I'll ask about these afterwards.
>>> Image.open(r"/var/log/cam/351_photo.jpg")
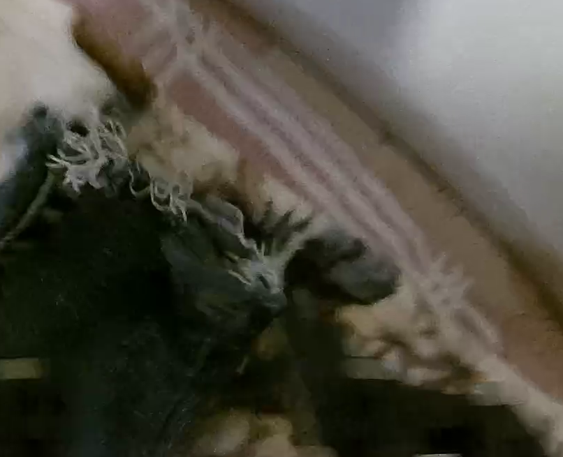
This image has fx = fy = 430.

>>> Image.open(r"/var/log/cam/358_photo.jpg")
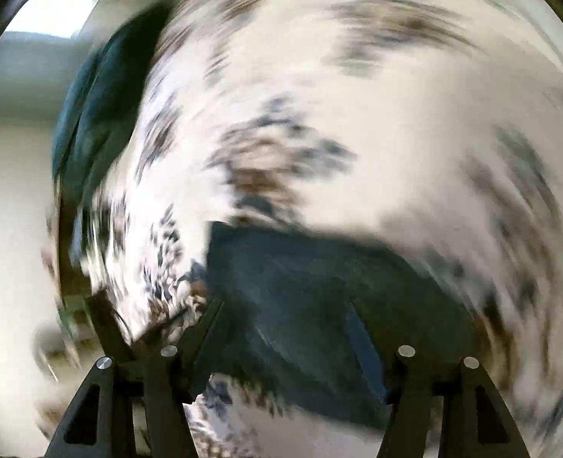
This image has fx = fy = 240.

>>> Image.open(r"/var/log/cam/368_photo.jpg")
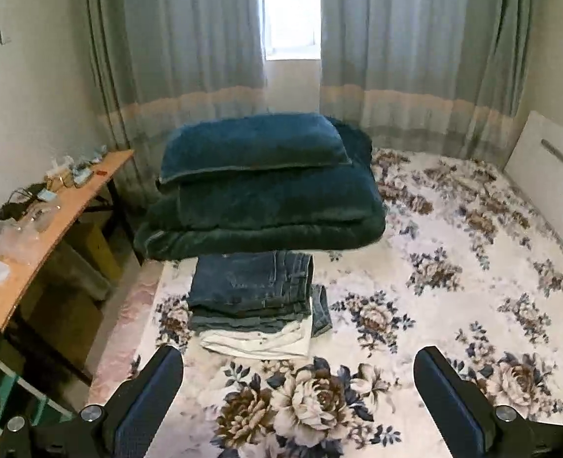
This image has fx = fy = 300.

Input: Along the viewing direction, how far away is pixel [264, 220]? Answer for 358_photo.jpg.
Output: Looks like 0.327 meters.
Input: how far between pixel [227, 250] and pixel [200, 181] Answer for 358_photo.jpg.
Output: I'd say 0.146 meters.
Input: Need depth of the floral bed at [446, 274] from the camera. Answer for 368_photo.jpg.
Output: The camera is 0.856 meters from the floral bed at [446, 274].
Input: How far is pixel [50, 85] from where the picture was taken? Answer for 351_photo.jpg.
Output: 0.129 meters, roughly.
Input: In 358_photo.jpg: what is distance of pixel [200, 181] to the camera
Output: Its depth is about 0.409 meters.
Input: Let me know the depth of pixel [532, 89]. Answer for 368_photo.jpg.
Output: Roughly 1.226 meters.
